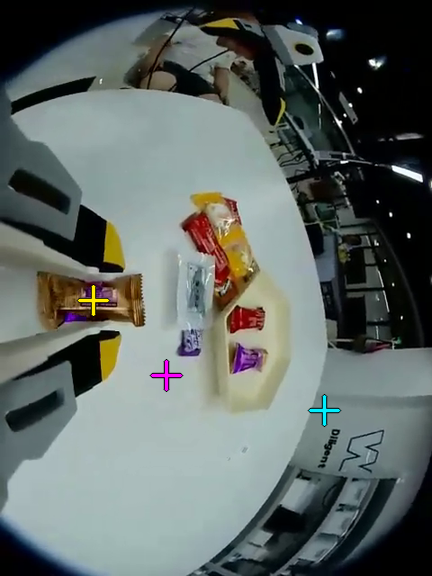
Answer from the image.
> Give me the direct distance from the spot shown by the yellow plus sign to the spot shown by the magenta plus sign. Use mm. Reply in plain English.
The spot shown by the magenta plus sign lies at a distance from the spot shown by the yellow plus sign of about 102 mm.
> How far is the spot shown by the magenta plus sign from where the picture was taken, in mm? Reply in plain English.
Looking through the camera, the spot shown by the magenta plus sign is about 173 mm away.
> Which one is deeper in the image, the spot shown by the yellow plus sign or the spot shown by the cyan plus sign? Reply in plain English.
Of the spot shown by the cyan plus sign and the spot shown by the yellow plus sign, the one farther from the camera is the spot shown by the cyan plus sign.
